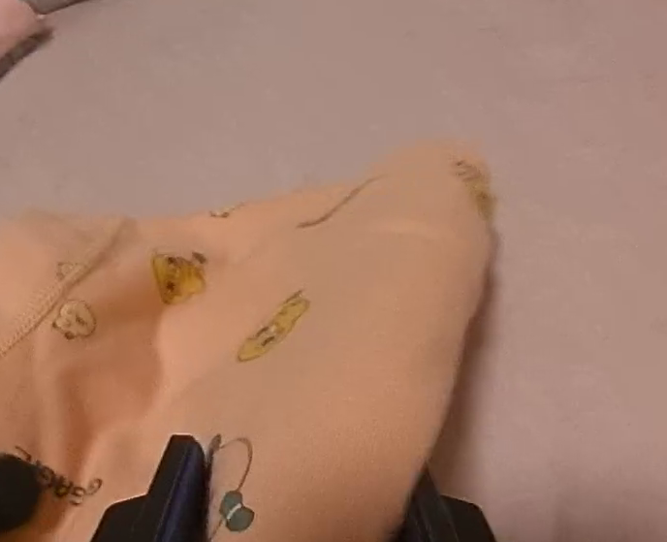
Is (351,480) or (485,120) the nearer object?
(351,480)

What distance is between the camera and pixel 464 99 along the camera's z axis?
27.7 centimetres

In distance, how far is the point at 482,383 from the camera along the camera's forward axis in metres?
0.179

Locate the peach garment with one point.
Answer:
(224, 295)

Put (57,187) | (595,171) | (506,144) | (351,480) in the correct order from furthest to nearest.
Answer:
(57,187) > (506,144) > (595,171) > (351,480)

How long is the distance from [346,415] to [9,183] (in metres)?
0.342

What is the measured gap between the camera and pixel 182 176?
0.294 meters

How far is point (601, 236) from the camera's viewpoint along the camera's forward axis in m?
0.203

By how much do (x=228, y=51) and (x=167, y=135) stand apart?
8.9 centimetres

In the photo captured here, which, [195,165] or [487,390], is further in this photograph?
[195,165]

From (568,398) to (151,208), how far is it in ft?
0.684

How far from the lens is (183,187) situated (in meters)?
0.285

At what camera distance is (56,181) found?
13.22 inches

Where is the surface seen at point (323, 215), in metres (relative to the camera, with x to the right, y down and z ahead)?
(-0.003, -0.017, 0.184)

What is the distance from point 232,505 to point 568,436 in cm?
10.6

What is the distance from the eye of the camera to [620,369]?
16.8 centimetres

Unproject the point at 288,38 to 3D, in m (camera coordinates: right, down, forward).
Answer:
(-0.028, -0.152, 0.370)

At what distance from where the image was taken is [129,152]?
331 mm
